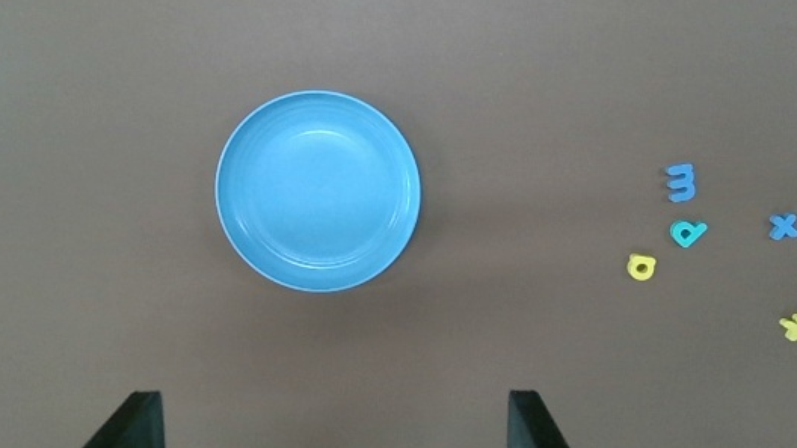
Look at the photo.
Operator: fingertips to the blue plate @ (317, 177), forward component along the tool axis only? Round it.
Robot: Close to 42 cm.
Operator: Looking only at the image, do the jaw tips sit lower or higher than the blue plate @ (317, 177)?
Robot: The jaw tips are lower in the image.
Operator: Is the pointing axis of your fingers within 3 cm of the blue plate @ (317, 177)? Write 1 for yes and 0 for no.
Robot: 0
